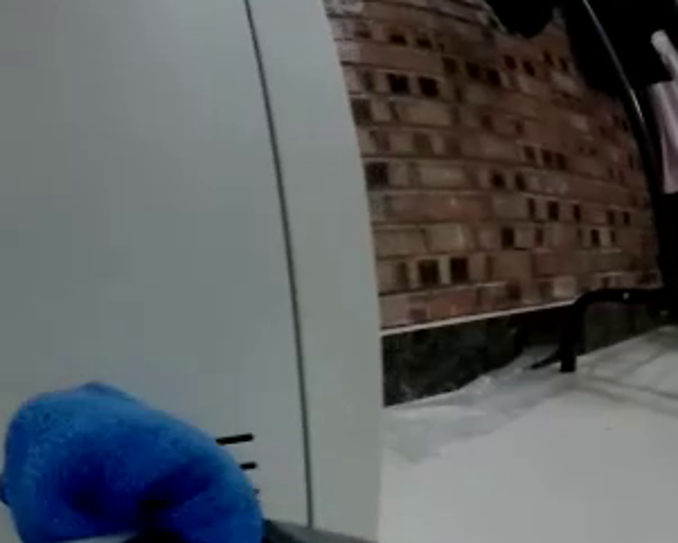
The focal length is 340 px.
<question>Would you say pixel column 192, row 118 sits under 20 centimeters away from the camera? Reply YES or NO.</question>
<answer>YES</answer>
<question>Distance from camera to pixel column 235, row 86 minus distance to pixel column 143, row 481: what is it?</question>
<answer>Pixel column 235, row 86 is farther by 4.8 centimeters.</answer>
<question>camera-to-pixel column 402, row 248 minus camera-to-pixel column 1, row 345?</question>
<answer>by 57.4 centimeters</answer>
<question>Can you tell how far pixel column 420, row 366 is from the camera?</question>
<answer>The depth is 62.2 centimeters.</answer>
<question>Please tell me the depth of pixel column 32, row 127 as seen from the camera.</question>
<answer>The camera is 8.3 centimeters from pixel column 32, row 127.</answer>
